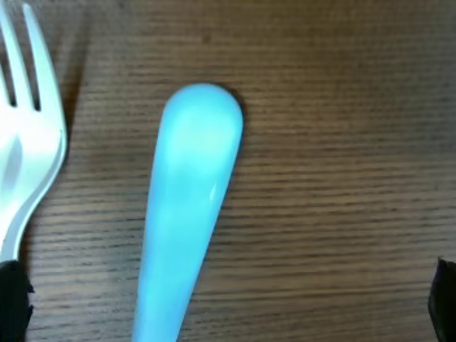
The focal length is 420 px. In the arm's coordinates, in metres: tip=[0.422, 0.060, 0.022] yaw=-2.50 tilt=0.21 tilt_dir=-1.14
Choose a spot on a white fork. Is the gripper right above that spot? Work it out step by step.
White fork: at (16, 134)
Spot straight below the gripper: (222, 219)
Gap right in the image ≈ -0.059 m
Gap up in the image ≈ 0.025 m
Image right, in the arm's axes = (cos(yaw), sin(yaw)) = (cos(-2.50), sin(-2.50)) = (-0.801, -0.598)
Image up, in the arm's axes = (-sin(yaw), cos(yaw)) = (0.598, -0.801)
Move = gap right × image right + gap up × image up = -0.059 × (-0.801, -0.598) + 0.025 × (0.598, -0.801) = (0.062, 0.015) m
New position = tip + move = (0.422, 0.060) + (0.062, 0.015) = (0.484, 0.075) m
Length of the move = √(0.062² + 0.015²) = 0.064 m
Lined up (within 0.02 m)? 0.064 ≥ 0.02, so no
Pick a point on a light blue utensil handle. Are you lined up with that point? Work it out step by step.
Light blue utensil handle: at (200, 130)
Spot straight below the gripper: (222, 219)
Gap right in the image ≈ -0.006 m
Gap up in the image ≈ 0.028 m
Image right, in the arm's axes = (cos(yaw), sin(yaw)) = (cos(-2.50), sin(-2.50)) = (-0.801, -0.598)
Image up, in the arm's axes = (-sin(yaw), cos(yaw)) = (0.598, -0.801)
Move = gap right × image right + gap up × image up = -0.006 × (-0.801, -0.598) + 0.028 × (0.598, -0.801) = (0.022, -0.019) m
New position = tip + move = (0.422, 0.060) + (0.022, -0.019) = (0.444, 0.041) m
Length of the move = √(0.022² + (-0.019)²) = 0.029 m
Lined up (within 0.02 m)? 0.029 ≥ 0.02, so no
